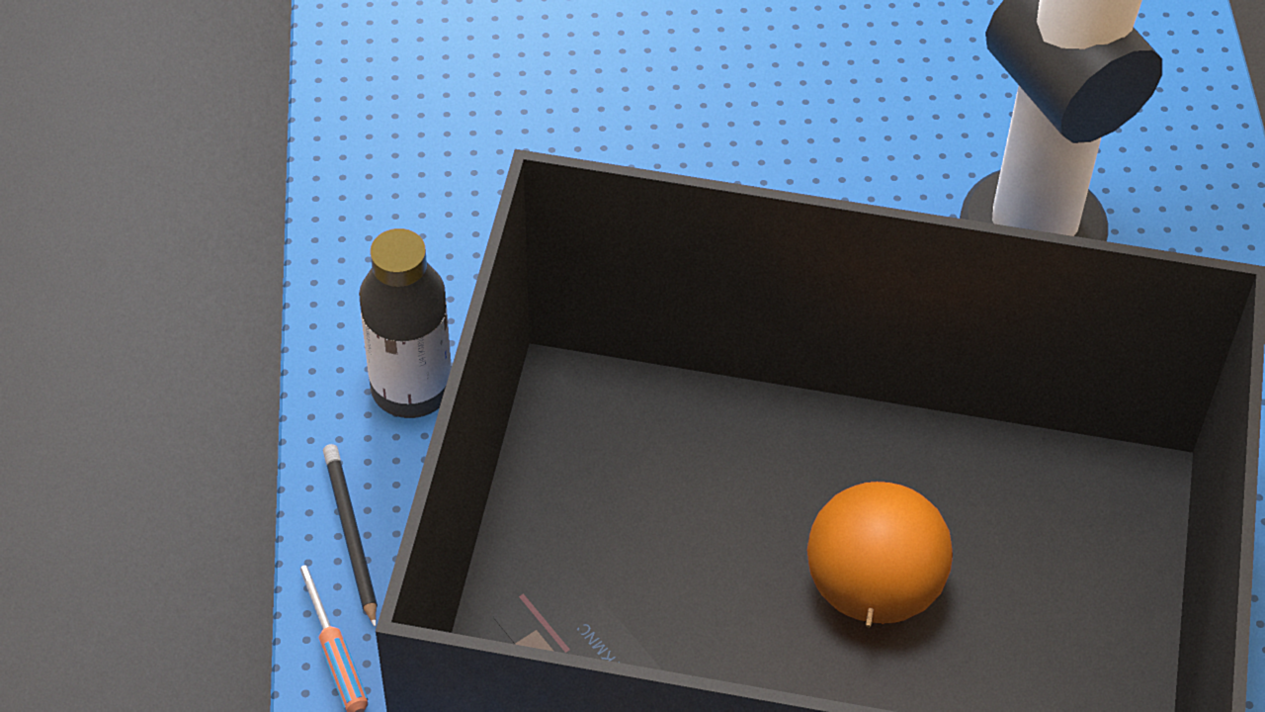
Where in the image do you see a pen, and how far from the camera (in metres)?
(351,531), 1.373 metres

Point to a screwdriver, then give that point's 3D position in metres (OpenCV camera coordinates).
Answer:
[337,655], at (-0.157, 0.159, 1.323)

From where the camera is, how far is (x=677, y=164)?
5.061ft

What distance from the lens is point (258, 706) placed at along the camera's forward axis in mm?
2052

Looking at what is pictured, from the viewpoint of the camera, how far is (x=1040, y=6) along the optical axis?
1335 millimetres

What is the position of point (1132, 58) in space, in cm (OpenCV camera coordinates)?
(26.6, -15.8, 132.3)

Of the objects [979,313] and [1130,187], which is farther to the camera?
[1130,187]

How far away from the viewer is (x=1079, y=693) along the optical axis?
52.23 inches

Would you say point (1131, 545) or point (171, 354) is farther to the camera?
point (171, 354)

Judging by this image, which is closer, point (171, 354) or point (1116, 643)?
point (1116, 643)

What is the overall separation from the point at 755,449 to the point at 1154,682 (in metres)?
0.257

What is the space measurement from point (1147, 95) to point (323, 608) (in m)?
0.530

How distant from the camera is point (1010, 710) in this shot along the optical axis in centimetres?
132.0

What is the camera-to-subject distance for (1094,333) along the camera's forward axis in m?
1.348

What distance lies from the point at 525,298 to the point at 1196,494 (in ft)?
1.283

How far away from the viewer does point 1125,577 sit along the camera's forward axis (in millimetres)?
1369

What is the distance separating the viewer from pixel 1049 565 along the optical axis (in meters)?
1.373

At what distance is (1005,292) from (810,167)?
242 millimetres

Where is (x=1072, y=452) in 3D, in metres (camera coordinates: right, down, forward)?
(0.252, 0.055, 1.417)
